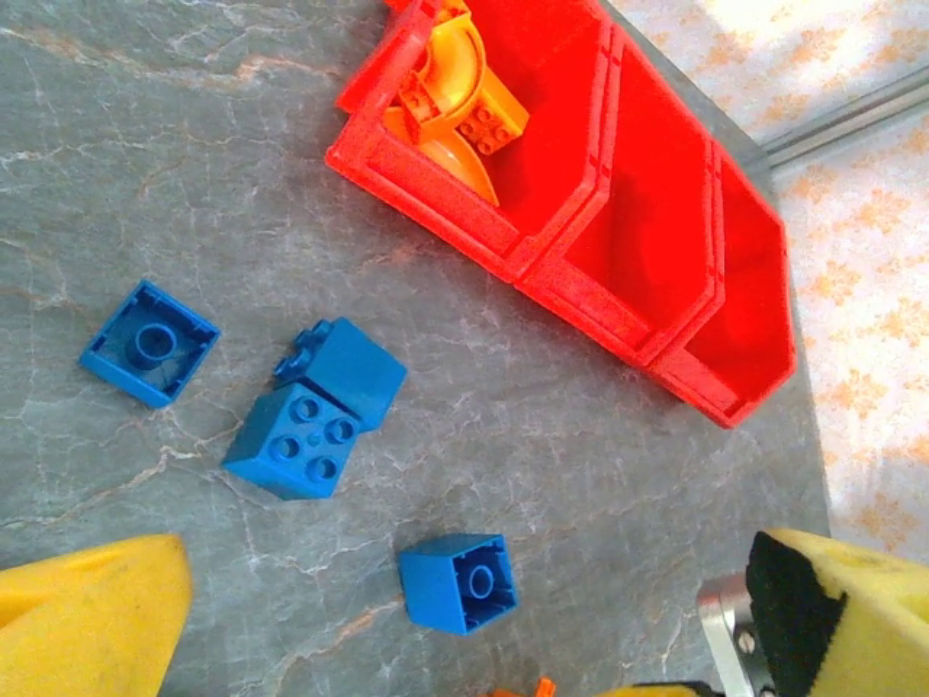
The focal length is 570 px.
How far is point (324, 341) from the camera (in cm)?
22.8
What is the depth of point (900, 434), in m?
0.618
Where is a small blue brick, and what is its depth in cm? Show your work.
Position in the image: (153, 344)
Edges: (122, 387), (179, 303)
Size in pixels = √((179 − 122)² + (387 − 303)²) = 102 px
Physical size ≈ 3.4 cm
Distance from the camera = focal length × physical size / size in pixels = 570 × 3.4 / 102 = 19.0 cm
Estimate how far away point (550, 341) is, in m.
0.367
